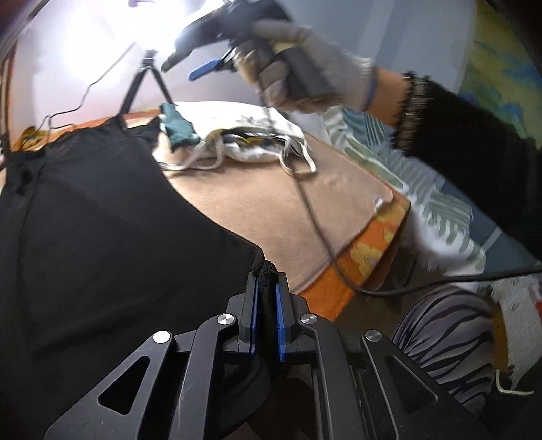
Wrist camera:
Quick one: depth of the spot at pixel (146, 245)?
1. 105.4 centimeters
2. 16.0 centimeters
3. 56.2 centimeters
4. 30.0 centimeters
2.
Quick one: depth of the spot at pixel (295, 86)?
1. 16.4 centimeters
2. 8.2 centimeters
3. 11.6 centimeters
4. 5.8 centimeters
1.
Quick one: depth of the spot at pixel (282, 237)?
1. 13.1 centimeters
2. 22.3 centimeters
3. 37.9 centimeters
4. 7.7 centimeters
2.
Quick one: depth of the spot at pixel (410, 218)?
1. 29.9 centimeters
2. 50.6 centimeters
2.
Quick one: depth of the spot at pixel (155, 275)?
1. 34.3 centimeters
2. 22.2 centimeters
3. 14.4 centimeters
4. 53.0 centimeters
3.
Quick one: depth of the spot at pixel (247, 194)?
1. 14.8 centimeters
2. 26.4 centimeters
2.
